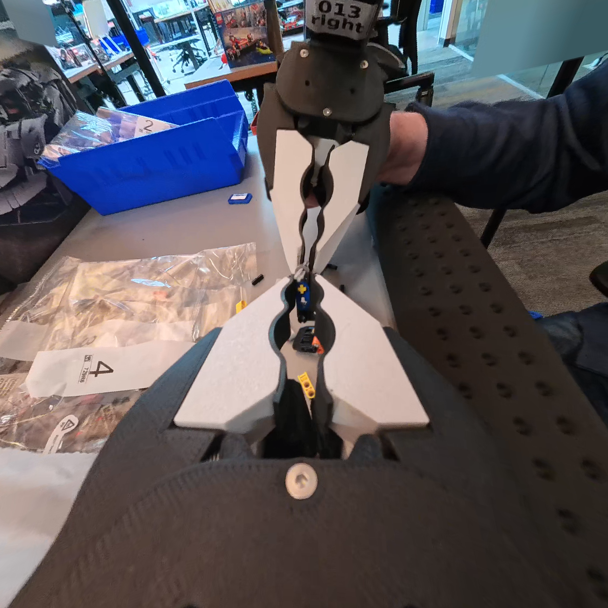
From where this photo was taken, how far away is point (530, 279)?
approximately 103.9 centimeters
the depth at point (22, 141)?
approximately 39.5 centimeters
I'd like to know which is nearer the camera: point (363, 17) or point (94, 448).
point (363, 17)
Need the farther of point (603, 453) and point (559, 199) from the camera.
point (559, 199)
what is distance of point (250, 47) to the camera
approximately 122.3 centimeters
